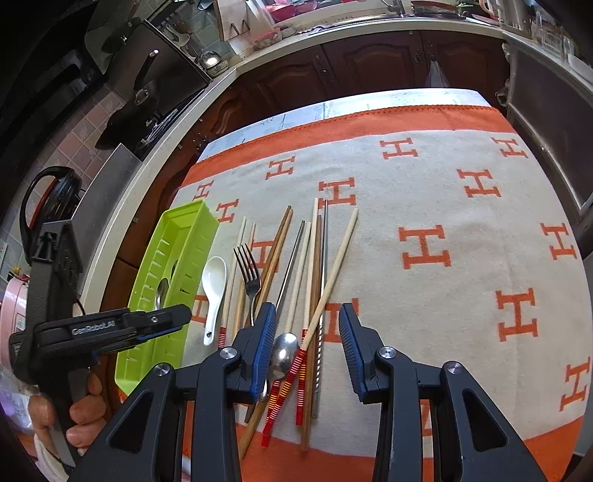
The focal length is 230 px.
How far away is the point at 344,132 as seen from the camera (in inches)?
12.48

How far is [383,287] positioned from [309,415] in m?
0.132

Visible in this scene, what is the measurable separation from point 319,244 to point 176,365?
23.6cm

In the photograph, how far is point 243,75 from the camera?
692mm

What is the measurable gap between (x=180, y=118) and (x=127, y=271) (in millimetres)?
448

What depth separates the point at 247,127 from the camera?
483 mm

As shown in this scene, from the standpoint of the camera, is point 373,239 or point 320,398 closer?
point 320,398

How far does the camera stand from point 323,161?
0.984 feet

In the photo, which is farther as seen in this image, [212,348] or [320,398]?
[212,348]

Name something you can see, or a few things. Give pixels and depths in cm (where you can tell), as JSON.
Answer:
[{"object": "tray", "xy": [185, 237]}, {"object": "metal spoon", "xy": [283, 352], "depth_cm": 19.5}, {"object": "counter", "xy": [296, 40]}, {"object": "chopsticks", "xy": [315, 274], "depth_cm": 22.3}]

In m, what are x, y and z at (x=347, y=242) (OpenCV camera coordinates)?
(0.041, -0.012, 0.227)

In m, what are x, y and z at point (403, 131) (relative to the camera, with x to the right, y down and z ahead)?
(0.140, -0.179, 0.274)

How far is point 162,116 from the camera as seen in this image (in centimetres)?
61.1

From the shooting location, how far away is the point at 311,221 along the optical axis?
0.837 feet

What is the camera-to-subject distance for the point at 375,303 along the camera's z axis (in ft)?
0.623

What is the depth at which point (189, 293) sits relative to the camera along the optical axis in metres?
0.268

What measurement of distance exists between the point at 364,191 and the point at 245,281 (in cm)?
17.2

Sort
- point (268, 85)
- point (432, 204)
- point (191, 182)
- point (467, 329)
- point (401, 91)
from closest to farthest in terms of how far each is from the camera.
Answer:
point (467, 329) < point (432, 204) < point (401, 91) < point (191, 182) < point (268, 85)
